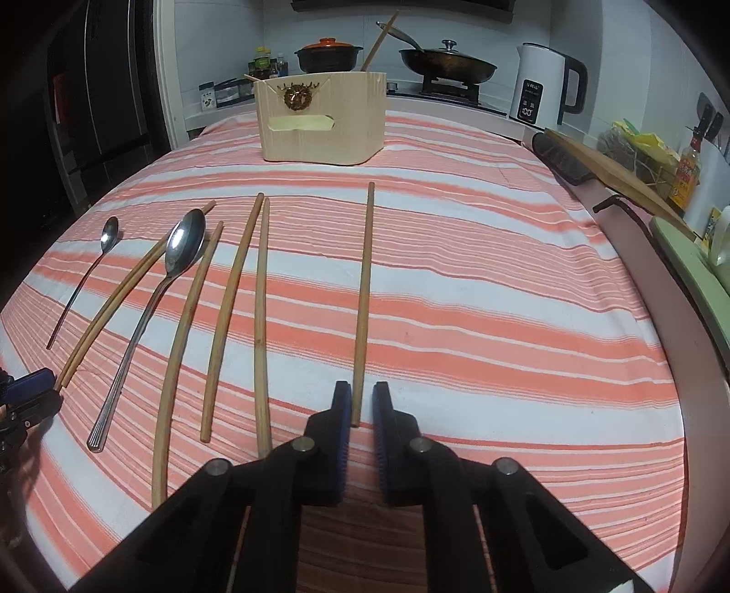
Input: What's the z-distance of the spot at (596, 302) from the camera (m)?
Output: 0.162 metres
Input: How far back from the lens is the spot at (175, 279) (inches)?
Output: 7.0 inches
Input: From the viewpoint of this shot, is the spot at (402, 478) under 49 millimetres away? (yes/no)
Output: No
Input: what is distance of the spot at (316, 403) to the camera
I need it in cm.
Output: 12.3 centimetres
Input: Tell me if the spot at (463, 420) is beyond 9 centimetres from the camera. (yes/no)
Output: Yes
